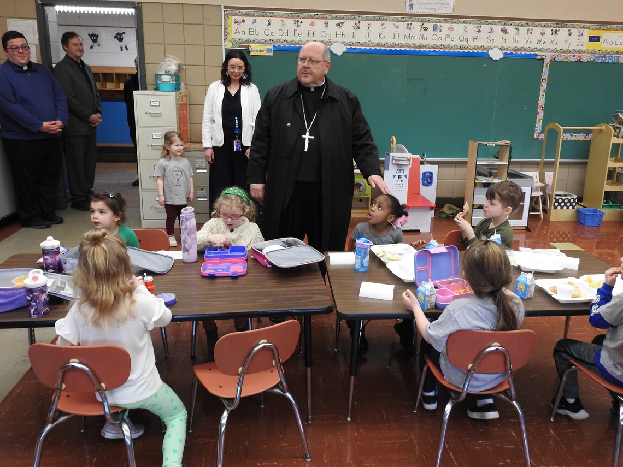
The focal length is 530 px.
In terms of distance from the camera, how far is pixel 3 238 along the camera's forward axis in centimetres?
506

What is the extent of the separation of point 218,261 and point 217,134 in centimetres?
257

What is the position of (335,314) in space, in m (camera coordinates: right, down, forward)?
(0.17, 0.59, 3.83)

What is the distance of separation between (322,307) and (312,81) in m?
1.63

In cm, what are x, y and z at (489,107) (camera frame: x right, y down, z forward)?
(210, -149, 619)

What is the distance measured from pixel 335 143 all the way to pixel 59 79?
3864 millimetres

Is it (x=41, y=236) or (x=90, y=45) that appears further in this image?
(x=90, y=45)

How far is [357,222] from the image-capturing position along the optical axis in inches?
232

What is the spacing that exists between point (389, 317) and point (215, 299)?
0.73 m

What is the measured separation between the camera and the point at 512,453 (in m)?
2.33

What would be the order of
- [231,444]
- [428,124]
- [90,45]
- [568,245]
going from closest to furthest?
[231,444] < [568,245] < [428,124] < [90,45]

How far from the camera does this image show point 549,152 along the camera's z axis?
6.35m

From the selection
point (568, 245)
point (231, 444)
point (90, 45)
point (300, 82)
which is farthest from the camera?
point (90, 45)

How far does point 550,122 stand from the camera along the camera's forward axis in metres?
6.29

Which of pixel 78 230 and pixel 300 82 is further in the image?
pixel 78 230

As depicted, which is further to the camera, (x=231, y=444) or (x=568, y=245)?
(x=568, y=245)

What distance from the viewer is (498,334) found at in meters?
2.00

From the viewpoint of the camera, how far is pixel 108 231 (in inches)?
112

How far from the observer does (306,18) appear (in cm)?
575

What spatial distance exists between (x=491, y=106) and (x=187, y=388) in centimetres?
496

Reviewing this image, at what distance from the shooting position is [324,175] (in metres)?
3.30

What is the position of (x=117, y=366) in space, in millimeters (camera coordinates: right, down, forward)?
(-677, 467, 1866)

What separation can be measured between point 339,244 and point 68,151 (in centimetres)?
385
